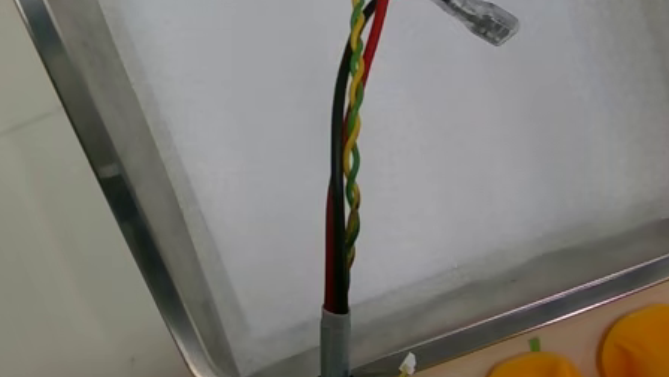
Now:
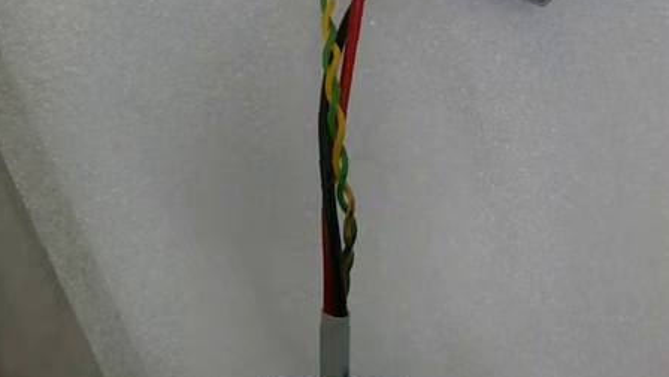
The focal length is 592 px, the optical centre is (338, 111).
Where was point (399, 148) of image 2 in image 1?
[320, 55]
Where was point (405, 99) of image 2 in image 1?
[320, 29]
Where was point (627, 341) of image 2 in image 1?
[453, 157]
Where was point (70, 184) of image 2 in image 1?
[158, 85]
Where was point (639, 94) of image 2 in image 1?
[435, 20]
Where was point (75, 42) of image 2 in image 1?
[161, 11]
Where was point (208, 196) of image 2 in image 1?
[227, 87]
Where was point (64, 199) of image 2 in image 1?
[154, 93]
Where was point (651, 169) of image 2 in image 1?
[448, 58]
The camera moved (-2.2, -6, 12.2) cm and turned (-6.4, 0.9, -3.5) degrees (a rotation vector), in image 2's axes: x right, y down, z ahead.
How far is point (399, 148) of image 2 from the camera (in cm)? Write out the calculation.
Same point in image 1: (320, 55)
Lens distortion: small
Corrected for the turn = (320, 55) rotated by (6.4, -0.9, 3.5) degrees = (316, -14)
Disparity in y = -14 − 148 = -162 px
Pixels from centre = -14 − 111 = -125 px
Depth = (focal length × move down − pixels from centre × move ahead) / disparity = (592 × (-6) − (-125) × 12.2) / (-162) = (-3552 − (-1525)) / (-162) = -2027 / (-162) = 12.5 cm
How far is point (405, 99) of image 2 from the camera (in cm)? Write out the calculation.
Same point in image 1: (320, 29)
Lens distortion: small
Corrected for the turn = (320, 29) rotated by (6.4, -0.9, 3.5) degrees = (317, -41)
Disparity in y = -41 − 99 = -140 px
Pixels from centre = -41 − 111 = -152 px
Depth = (focal length × move down − pixels from centre × move ahead) / disparity = (592 × (-6) − (-152) × 12.2) / (-140) = (-3552 − (-1854.4)) / (-140) = -1697.6 / (-140) = 12.1 cm
